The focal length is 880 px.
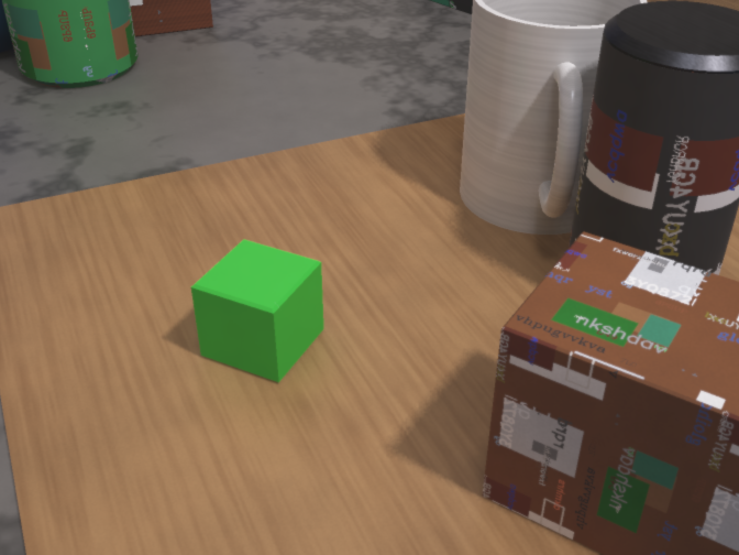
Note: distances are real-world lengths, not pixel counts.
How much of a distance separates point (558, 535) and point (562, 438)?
43 millimetres

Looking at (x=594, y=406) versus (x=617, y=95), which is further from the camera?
(x=617, y=95)

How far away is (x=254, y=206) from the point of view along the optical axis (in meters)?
0.459

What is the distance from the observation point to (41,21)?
550 mm

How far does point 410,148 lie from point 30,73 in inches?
10.18

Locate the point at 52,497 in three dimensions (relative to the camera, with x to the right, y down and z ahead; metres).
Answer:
(-0.109, 0.075, 0.305)

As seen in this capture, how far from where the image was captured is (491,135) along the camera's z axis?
0.421 metres

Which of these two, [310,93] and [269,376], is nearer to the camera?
[269,376]

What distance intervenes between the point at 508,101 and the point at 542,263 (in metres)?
0.077

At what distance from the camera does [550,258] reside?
421 mm

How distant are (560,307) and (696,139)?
0.339 ft

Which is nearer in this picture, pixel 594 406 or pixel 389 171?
pixel 594 406

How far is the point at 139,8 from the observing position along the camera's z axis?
0.644 meters

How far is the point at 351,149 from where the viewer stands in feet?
1.674

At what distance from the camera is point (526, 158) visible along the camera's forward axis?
415mm

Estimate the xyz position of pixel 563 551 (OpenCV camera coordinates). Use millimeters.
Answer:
(63, 89, 286)

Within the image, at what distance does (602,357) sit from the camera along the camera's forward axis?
9.77 inches
